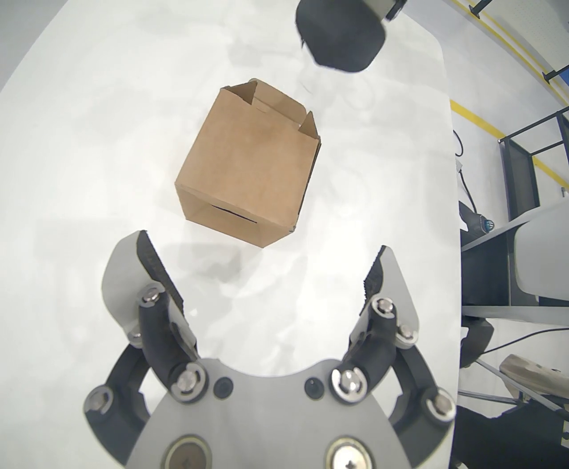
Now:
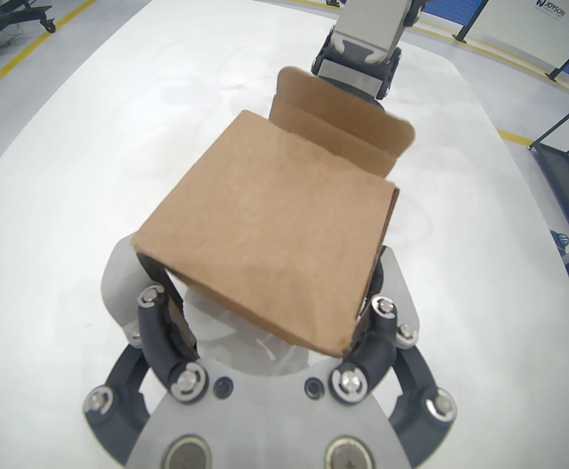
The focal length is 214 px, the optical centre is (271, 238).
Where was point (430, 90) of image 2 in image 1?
[407, 72]
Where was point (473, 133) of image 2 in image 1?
[427, 121]
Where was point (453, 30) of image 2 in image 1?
[471, 1]
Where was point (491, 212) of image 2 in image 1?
[413, 189]
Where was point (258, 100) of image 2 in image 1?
[249, 51]
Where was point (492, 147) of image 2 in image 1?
[438, 136]
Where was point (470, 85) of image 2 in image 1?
[469, 65]
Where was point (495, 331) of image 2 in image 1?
hidden
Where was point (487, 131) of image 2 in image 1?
[441, 121]
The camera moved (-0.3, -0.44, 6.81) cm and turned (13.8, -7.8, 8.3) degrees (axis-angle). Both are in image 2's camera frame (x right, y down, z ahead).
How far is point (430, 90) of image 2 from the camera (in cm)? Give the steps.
In image 1: (407, 72)
Lens distortion: too large to triangulate
Depth ≈ 32.7 cm
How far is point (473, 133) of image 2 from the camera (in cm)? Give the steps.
In image 1: (427, 121)
Lens distortion: too large to triangulate
Depth ≈ 29.1 cm
